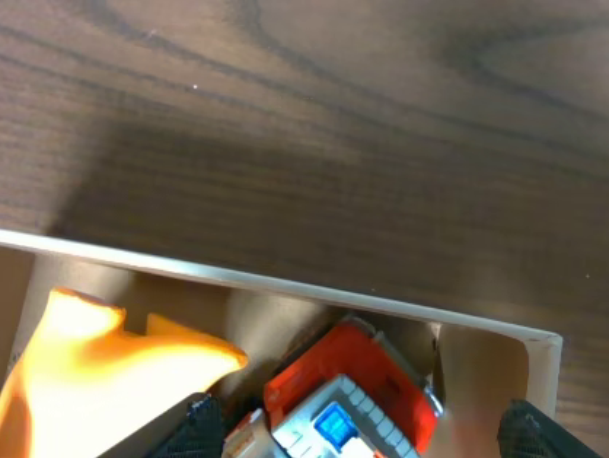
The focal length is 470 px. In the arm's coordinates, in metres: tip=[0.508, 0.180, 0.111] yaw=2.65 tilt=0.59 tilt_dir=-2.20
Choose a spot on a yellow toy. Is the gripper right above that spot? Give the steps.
Yellow toy: pixel (96, 378)
Going straight down, the gripper lands at: (341, 399)
Gap right in the image ≈ -0.076 m
Gap up in the image ≈ 0.005 m
Image right, in the arm's axes = (cos(yaw), sin(yaw)) = (cos(2.65), sin(2.65)) = (-0.882, 0.472)
Image up, in the arm's axes = (-sin(yaw), cos(yaw)) = (-0.472, -0.882)
Move = gap right * image right + gap up * image up = -0.076 * (-0.882, 0.472) + 0.005 * (-0.472, -0.882) = (0.065, -0.040) m
New position = tip + move = (0.508, 0.180) + (0.065, -0.040) = (0.573, 0.140) m
Length of the move = sqrt(0.065^2 + (-0.040)^2) = 0.076 m
Lined up (within 0.02 m)? 0.076 >= 0.02, so no
